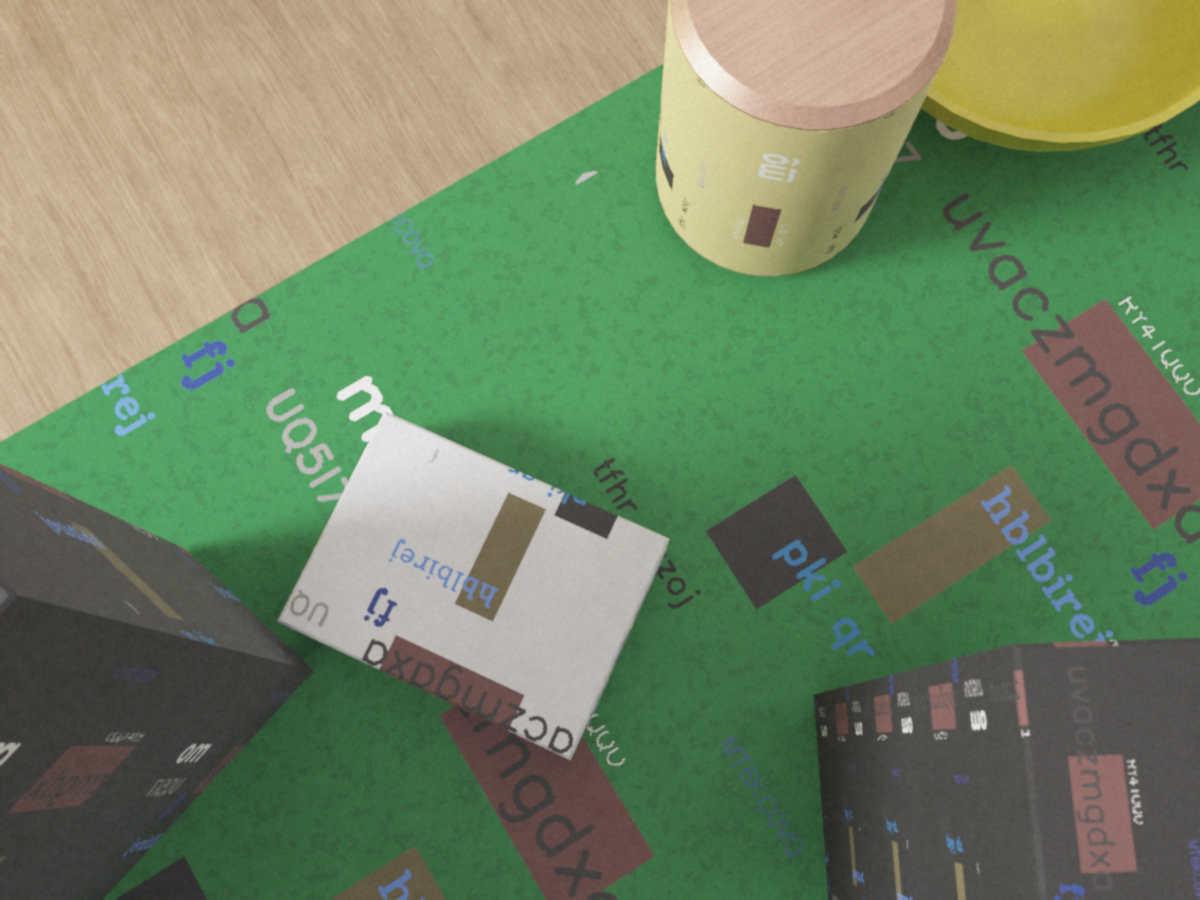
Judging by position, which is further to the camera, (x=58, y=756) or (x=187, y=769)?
(x=187, y=769)

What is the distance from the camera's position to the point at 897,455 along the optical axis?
0.405 metres

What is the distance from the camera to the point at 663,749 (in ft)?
1.261

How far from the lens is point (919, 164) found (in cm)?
42.8

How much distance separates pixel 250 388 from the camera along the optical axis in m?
0.412

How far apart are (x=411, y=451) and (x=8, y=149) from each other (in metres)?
1.056

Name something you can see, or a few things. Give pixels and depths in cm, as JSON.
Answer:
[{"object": "can", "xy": [788, 120], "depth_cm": 31.5}]

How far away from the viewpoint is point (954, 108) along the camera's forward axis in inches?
15.07

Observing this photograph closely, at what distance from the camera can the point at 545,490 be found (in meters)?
0.375

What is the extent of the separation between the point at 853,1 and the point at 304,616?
0.228 meters

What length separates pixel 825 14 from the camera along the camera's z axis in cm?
31.9

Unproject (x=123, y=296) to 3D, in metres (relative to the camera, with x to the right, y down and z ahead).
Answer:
(-0.458, -0.148, 1.205)

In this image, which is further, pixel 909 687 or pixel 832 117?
pixel 832 117

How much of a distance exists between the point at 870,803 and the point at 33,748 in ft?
0.622

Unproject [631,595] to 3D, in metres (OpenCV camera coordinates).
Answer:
(0.009, 0.043, 0.368)

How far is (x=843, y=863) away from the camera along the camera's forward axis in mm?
346

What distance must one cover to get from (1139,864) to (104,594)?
19.0 cm

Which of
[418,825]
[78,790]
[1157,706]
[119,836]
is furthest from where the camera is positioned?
[418,825]
